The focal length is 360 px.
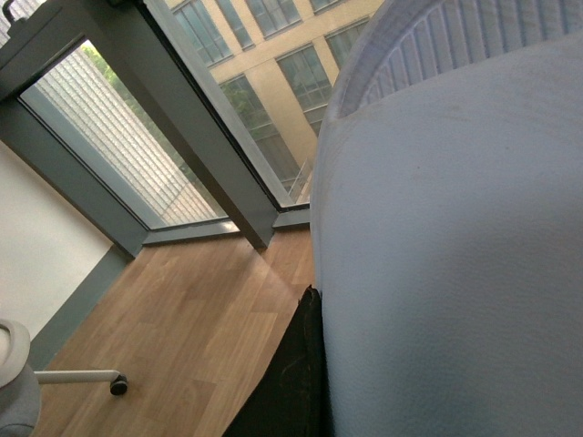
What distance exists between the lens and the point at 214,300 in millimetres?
1162

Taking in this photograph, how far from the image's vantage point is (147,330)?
1.235 m

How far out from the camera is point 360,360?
0.069 m

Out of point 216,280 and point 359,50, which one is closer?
point 359,50

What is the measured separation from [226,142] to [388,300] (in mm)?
1127

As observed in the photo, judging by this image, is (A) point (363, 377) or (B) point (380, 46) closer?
(A) point (363, 377)

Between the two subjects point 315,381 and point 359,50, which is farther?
point 359,50

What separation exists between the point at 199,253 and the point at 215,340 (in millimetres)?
491

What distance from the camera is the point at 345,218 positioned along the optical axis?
3.14 inches

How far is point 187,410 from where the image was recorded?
2.935 ft

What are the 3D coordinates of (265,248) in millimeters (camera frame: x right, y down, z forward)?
(-85, 86, 1229)

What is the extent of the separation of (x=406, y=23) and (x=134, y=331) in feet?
4.542

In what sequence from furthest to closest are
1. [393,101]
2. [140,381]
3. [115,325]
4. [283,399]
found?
[115,325], [140,381], [393,101], [283,399]

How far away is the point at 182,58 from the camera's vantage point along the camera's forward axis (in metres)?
0.999

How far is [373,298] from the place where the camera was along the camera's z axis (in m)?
0.070

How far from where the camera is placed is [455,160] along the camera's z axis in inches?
2.83

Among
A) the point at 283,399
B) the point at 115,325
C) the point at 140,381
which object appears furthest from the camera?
the point at 115,325

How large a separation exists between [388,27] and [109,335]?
1502 millimetres

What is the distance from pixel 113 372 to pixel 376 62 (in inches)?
48.64

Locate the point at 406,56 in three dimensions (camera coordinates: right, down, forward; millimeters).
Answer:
(30, -43, 93)

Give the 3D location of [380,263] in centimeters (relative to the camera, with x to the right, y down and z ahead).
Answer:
(1.8, 0.8, 7.1)

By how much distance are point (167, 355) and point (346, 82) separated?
1.141 metres

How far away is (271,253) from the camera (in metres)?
1.193
